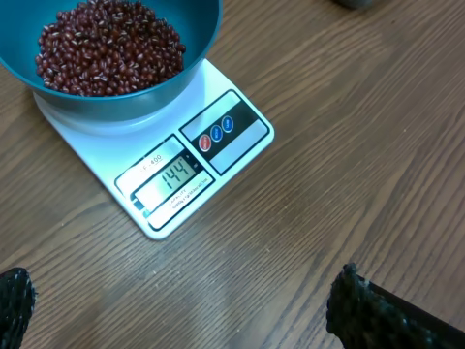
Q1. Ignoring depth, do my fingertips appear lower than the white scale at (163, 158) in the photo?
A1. yes

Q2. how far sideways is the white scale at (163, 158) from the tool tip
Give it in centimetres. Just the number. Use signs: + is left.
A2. 2

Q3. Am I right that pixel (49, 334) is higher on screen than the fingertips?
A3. no

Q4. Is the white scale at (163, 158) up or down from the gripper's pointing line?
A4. down

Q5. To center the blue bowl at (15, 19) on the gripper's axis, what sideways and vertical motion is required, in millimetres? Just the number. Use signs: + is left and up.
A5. (135, 74)

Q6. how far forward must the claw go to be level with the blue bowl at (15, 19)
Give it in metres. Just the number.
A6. 0.20

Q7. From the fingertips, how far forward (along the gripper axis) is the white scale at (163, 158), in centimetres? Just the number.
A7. 18

